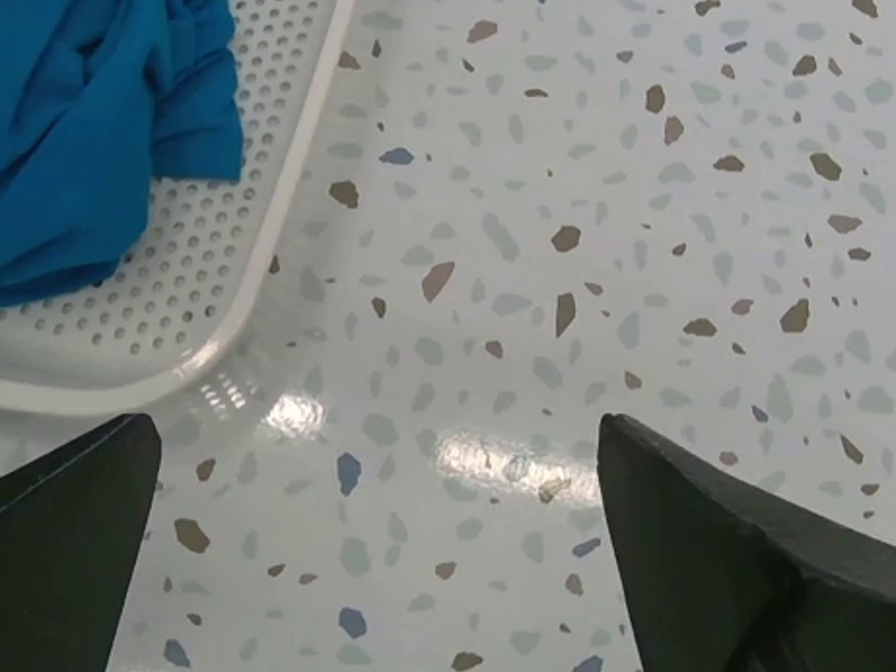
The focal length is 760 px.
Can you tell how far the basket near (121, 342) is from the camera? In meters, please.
0.403
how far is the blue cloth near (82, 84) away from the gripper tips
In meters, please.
0.291
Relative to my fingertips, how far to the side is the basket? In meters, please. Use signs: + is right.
-0.148
